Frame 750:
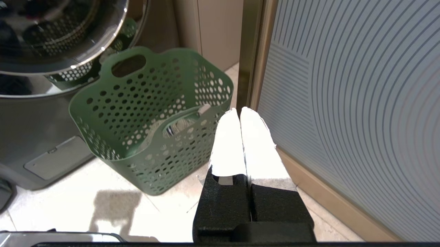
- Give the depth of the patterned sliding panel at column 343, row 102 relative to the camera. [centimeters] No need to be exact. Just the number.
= 43
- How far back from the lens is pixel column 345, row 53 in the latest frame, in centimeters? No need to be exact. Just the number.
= 38
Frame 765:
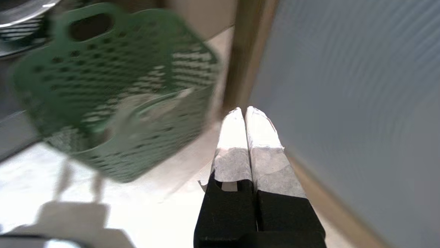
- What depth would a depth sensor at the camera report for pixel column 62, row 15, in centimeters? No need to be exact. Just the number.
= 48
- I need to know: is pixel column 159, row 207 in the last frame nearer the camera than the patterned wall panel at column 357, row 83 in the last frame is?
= No
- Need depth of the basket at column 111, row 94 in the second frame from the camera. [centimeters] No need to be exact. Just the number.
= 70
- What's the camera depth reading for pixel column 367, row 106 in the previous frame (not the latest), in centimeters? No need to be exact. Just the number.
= 41
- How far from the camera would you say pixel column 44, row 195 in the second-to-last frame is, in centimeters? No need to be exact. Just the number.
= 72
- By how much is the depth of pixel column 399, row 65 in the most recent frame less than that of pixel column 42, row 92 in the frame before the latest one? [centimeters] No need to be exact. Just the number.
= 22
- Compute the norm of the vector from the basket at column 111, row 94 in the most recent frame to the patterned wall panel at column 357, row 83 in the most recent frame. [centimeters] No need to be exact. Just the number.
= 62
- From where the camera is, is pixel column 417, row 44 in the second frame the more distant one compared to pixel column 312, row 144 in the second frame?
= No
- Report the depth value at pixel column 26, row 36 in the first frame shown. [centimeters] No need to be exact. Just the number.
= 47
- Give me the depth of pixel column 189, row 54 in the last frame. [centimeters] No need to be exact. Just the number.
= 64
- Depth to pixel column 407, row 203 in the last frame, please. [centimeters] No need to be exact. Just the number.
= 44
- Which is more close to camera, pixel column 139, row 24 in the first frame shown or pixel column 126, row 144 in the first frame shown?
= pixel column 139, row 24 in the first frame shown
